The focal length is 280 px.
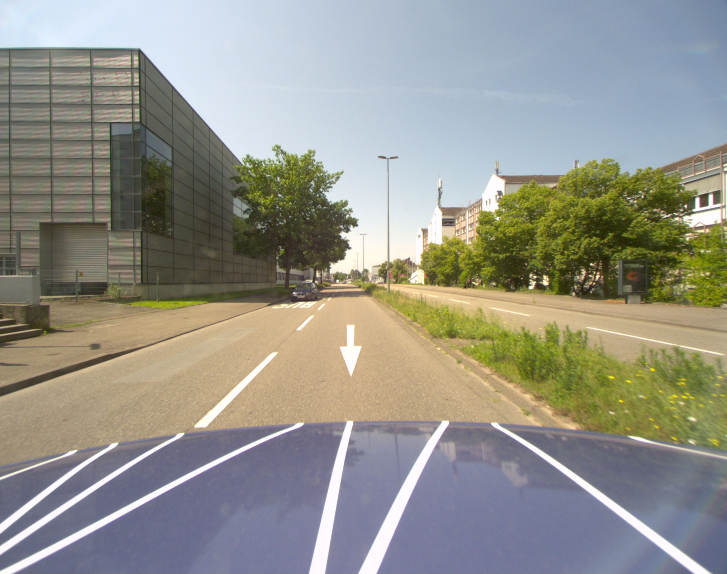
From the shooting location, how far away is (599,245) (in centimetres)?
1755

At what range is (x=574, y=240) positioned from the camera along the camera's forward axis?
18.5 meters

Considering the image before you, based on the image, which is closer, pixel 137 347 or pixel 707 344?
pixel 137 347

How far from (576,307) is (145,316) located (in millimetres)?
21282

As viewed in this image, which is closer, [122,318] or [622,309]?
[122,318]

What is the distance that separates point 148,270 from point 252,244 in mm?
11778

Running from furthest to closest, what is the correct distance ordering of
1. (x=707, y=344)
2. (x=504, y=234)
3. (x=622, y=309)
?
(x=504, y=234), (x=622, y=309), (x=707, y=344)

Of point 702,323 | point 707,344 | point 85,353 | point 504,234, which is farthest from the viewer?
point 504,234

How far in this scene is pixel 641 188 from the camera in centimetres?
1869

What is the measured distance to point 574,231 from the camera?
739 inches

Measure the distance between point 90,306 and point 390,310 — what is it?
546 inches

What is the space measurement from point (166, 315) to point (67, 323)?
3391 millimetres

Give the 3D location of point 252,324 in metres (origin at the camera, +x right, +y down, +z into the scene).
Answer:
(-4.32, 1.46, 10.71)

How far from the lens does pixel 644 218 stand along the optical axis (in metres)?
17.0

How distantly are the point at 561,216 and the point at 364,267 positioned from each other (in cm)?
3742

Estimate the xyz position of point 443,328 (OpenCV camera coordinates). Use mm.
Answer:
(1998, 1050, 7271)

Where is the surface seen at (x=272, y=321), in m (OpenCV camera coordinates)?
(-3.79, 1.41, 11.46)

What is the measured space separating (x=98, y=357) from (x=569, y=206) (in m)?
25.2

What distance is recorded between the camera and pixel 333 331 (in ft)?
30.0

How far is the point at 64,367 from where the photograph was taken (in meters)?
5.29

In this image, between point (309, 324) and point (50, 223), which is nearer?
point (309, 324)

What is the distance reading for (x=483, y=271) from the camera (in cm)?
3676

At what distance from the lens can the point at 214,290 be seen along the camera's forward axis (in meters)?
26.2
